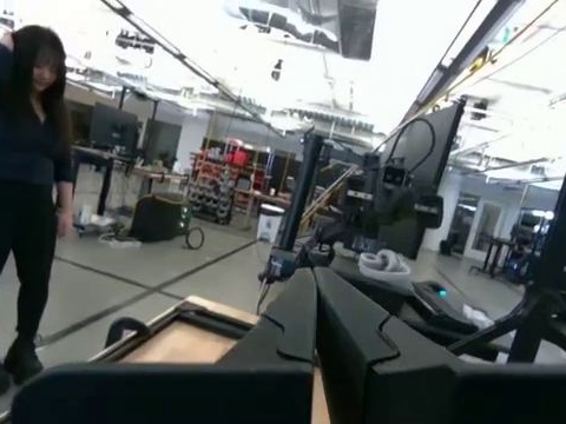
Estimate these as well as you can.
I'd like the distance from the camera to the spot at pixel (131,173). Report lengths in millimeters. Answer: That's 4993 millimeters.
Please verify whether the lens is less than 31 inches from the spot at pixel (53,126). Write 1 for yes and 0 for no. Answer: 0
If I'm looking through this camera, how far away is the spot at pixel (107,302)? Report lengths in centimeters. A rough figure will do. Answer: Roughly 288 centimeters.
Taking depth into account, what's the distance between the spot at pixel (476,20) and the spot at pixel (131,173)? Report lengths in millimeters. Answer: Around 4322 millimeters, point to point.
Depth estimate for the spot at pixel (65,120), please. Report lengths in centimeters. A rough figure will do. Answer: The camera is 183 centimeters from the spot at pixel (65,120).
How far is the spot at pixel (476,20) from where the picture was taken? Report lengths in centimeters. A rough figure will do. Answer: 378 centimeters from the camera.
